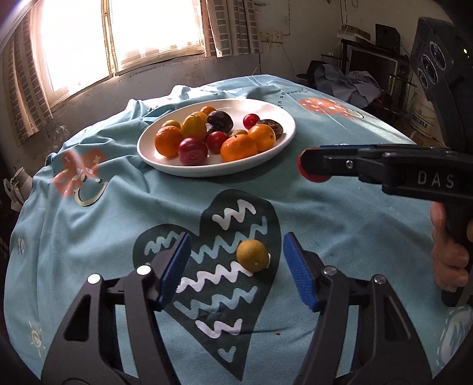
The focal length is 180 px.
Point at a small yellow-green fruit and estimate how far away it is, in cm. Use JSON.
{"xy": [253, 254], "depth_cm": 13.3}
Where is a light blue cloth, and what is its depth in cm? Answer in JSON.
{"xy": [340, 213], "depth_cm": 17.0}
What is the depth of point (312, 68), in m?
0.928
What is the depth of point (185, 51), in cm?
79.6
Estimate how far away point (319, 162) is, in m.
0.115
